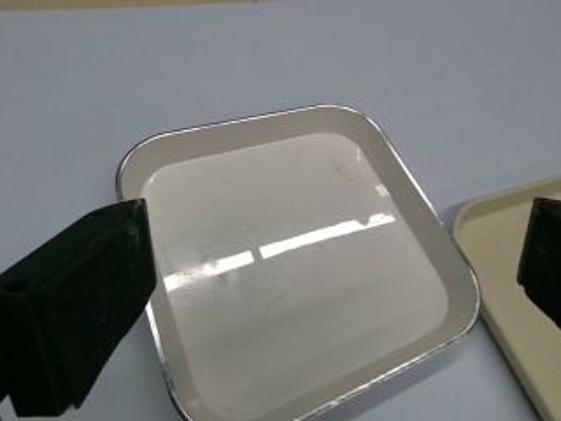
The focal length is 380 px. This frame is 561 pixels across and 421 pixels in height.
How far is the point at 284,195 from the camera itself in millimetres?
215

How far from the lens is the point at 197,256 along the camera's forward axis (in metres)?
0.190

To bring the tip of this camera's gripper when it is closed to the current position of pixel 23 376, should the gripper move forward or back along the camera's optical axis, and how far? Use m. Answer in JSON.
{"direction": "back", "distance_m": 0.049}

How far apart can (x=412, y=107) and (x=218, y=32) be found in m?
0.152

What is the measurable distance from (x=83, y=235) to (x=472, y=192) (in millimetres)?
228

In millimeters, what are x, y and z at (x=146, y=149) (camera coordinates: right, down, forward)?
(-68, -31, 202)

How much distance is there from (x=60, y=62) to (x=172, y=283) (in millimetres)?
165

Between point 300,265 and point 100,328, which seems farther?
point 300,265

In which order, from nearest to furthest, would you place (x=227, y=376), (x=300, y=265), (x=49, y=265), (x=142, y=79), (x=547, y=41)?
1. (x=49, y=265)
2. (x=227, y=376)
3. (x=300, y=265)
4. (x=142, y=79)
5. (x=547, y=41)

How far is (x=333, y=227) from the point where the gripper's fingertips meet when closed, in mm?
99

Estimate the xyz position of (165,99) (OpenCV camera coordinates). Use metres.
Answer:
(-0.070, -0.069, 0.242)

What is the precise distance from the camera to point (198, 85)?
251mm

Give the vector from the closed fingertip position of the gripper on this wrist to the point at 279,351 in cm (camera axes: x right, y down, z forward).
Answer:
(-1.9, 6.1, 6.1)

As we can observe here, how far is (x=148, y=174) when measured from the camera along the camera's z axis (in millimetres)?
208

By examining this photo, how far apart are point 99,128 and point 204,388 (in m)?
0.153

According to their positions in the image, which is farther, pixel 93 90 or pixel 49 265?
pixel 93 90

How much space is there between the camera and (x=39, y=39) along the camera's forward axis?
0.253 meters

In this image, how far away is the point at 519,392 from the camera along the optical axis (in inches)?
6.89

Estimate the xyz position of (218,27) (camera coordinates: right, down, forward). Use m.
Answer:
(-0.045, -0.135, 0.285)

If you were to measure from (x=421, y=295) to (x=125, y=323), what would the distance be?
156mm

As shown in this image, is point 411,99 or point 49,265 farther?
point 411,99

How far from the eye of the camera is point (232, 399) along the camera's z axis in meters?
0.159

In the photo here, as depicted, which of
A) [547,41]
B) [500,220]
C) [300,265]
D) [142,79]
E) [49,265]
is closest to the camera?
[49,265]

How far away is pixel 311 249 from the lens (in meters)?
0.199

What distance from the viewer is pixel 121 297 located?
0.265 ft

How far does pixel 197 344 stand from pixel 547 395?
16.8cm

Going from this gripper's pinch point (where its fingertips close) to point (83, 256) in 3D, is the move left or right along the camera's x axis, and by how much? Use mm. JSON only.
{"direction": "left", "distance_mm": 54}
